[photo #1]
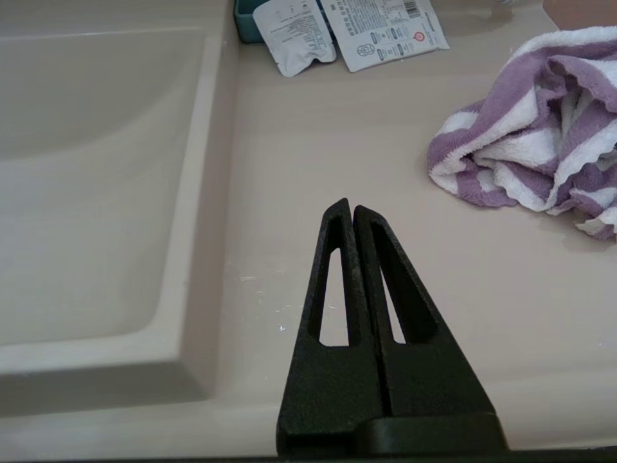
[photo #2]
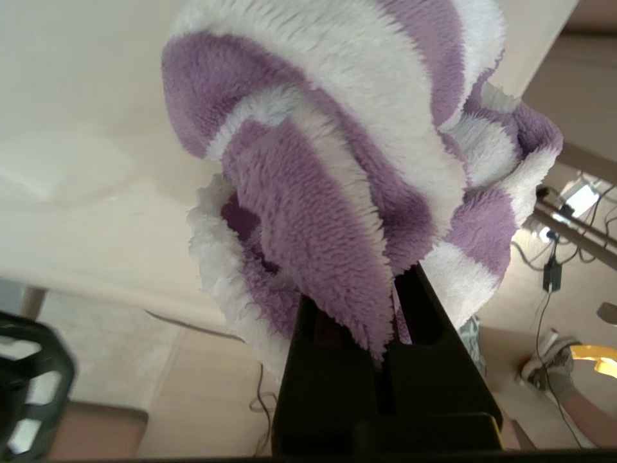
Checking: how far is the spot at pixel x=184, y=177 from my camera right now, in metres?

0.263

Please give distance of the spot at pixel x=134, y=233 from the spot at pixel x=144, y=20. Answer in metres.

0.131

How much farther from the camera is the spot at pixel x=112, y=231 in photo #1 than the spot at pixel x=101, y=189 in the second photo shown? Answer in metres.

0.088

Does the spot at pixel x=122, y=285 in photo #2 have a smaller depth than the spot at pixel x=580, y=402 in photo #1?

no

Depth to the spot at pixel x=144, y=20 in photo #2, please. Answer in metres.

0.219

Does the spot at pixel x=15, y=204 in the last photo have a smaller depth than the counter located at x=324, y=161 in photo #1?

yes

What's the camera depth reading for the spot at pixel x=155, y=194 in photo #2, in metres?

0.266

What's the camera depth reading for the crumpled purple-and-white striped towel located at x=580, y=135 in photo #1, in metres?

0.269

